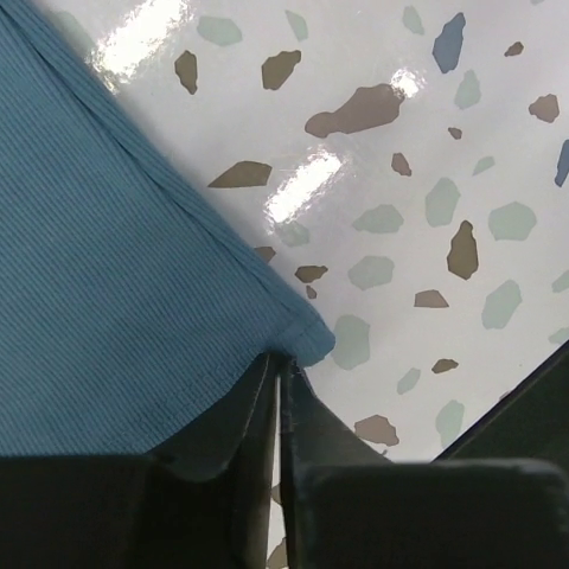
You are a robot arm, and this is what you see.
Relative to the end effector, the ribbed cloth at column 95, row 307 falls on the left.
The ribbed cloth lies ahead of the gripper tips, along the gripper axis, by 0.6 centimetres.
